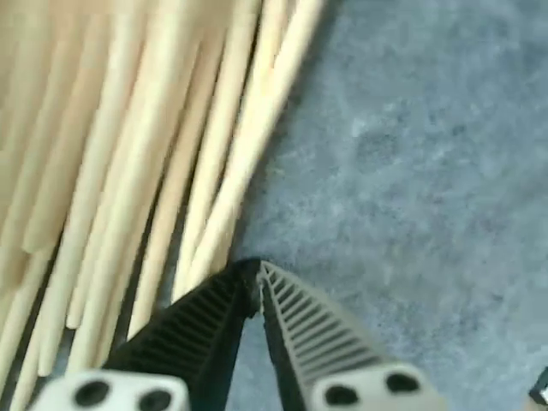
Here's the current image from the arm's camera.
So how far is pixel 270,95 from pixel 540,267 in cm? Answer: 10.0 centimeters
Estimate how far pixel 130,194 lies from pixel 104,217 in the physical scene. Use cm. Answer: 1.2 centimeters
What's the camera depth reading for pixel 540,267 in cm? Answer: 12.1 centimeters
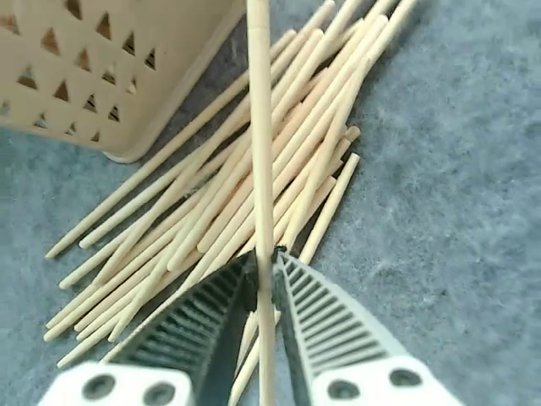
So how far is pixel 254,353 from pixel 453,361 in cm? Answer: 8.9 centimeters
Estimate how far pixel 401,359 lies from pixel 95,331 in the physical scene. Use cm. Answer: 19.0 centimeters
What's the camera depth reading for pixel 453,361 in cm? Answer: 16.6 centimeters
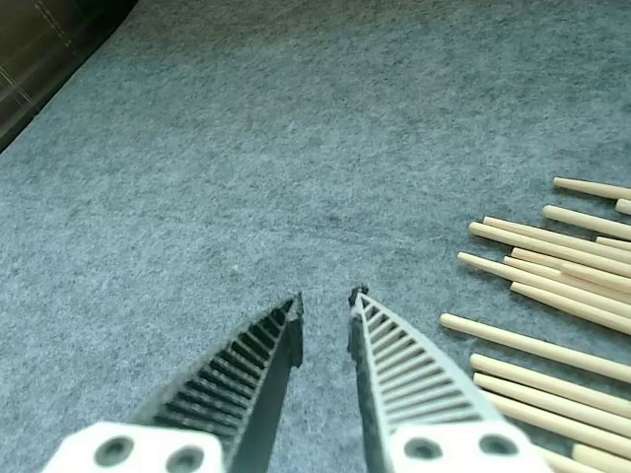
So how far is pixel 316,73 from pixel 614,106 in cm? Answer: 18.9 centimeters
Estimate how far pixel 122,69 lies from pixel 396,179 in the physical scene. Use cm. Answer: 33.0 centimeters
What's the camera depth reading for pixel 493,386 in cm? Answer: 16.6 centimeters
